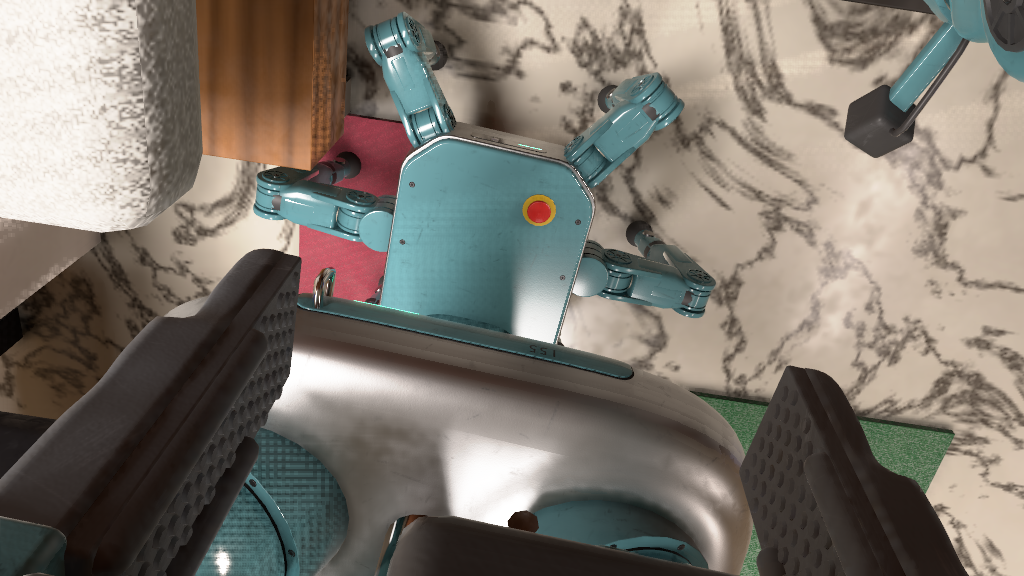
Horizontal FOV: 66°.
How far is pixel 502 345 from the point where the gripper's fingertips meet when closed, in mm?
409

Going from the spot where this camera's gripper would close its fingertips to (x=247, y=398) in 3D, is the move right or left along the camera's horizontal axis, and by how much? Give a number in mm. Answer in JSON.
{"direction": "left", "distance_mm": 48}

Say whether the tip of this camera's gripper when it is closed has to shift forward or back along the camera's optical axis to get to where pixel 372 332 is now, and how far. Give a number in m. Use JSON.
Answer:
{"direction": "forward", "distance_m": 0.390}

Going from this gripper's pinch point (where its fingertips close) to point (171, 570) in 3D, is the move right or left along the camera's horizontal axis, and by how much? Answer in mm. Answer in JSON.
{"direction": "left", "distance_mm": 51}

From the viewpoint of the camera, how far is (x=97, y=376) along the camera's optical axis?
64.13 inches

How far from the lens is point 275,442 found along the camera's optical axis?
1.765 ft

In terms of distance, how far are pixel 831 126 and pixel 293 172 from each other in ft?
2.862

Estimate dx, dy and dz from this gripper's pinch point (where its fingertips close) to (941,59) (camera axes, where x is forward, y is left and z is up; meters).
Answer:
(0.207, -0.195, 0.122)

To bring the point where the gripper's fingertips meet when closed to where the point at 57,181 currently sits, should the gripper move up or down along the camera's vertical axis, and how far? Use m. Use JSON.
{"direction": "up", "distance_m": 0.112}

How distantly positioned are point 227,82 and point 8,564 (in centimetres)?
104.3

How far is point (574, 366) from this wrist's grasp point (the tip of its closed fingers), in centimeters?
41.1

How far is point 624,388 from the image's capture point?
0.557 metres

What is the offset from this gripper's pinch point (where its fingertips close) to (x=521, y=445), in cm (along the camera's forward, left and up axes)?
(38.3, -0.3, -9.2)

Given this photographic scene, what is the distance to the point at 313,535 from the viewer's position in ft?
1.756

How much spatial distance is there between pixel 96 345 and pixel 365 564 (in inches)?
48.76

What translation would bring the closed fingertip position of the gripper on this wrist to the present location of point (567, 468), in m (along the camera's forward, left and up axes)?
(0.388, -0.034, -0.109)

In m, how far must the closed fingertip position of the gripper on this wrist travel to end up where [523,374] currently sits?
0.389

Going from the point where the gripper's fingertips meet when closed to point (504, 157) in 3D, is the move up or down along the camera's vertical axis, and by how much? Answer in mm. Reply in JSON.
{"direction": "up", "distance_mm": 196}

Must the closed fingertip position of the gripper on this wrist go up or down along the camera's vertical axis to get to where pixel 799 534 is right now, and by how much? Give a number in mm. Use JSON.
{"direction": "down", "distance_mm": 25}

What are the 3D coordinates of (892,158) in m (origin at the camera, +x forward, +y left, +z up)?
(1.319, -0.638, 0.217)
